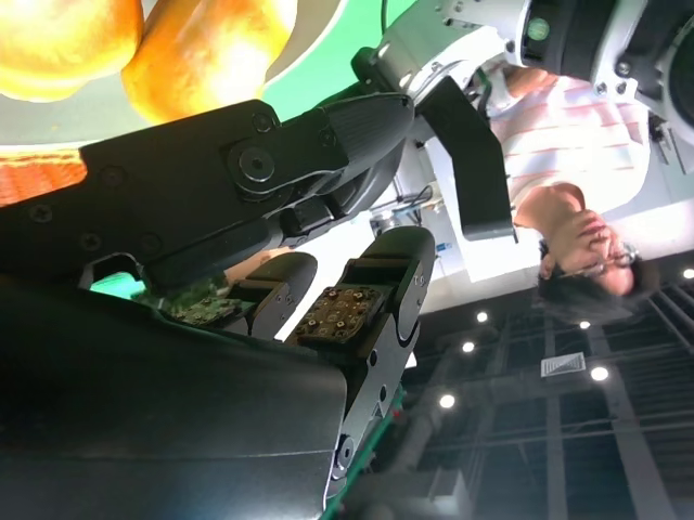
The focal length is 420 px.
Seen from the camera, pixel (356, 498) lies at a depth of 107.1in.
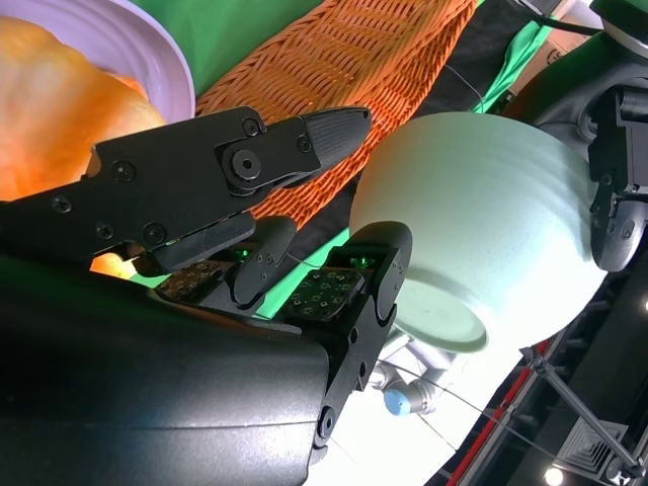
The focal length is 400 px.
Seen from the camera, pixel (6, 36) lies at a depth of 4.7in.
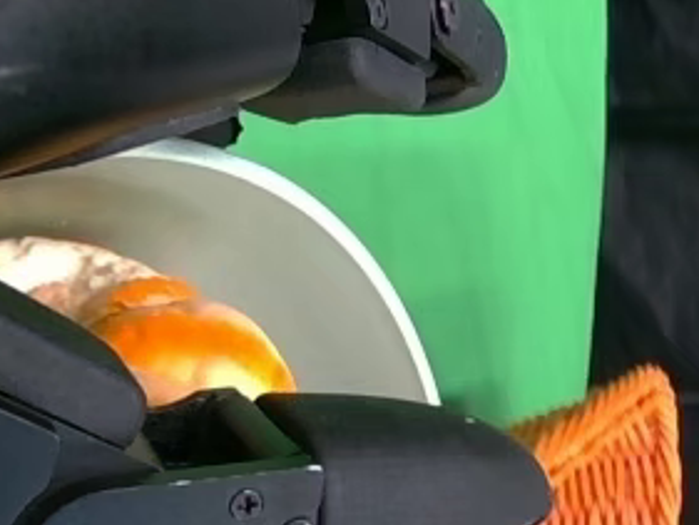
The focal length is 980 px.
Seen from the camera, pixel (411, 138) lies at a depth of 14.9in.
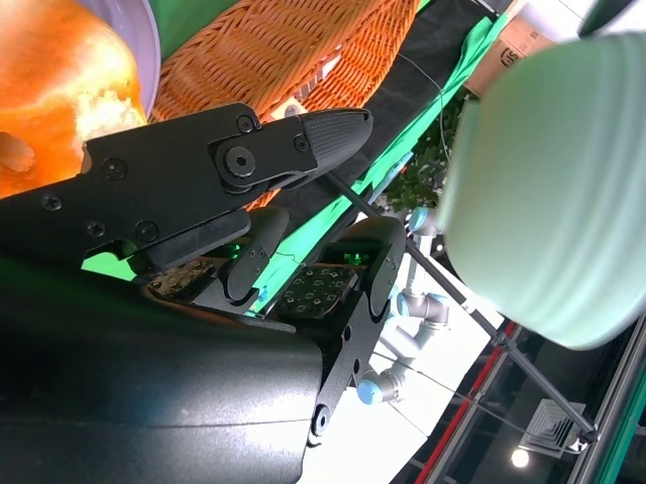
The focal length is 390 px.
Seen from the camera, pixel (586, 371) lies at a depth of 81.1in.
